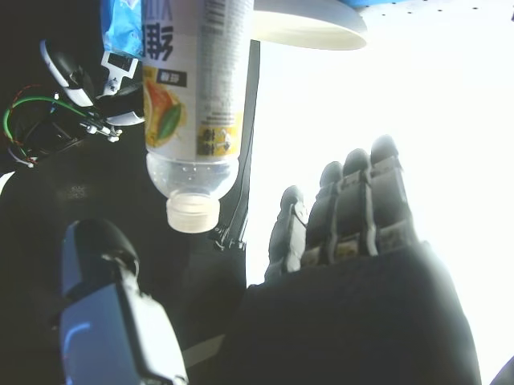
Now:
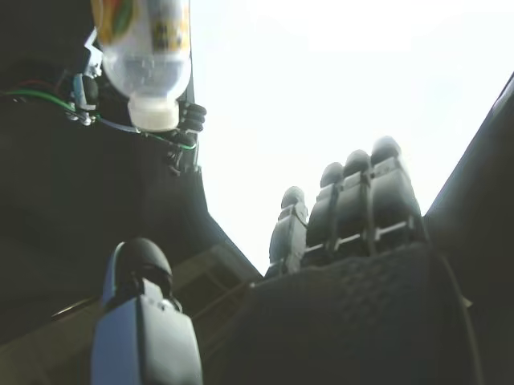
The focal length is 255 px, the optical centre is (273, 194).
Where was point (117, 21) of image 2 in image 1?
[163, 126]
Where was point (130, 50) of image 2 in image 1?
[173, 155]
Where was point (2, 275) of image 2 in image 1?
[40, 326]
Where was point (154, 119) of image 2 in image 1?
[191, 221]
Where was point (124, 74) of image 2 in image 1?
[165, 177]
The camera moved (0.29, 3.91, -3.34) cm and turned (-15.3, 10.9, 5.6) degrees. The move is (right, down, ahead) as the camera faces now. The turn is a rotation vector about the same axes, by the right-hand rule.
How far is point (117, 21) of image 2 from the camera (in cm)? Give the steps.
Match in image 1: (163, 126)
Lens distortion: too large to triangulate
Depth: about 14.5 cm
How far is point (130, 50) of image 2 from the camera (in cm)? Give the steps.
Match in image 1: (173, 155)
Lens distortion: too large to triangulate
Depth: about 15.5 cm
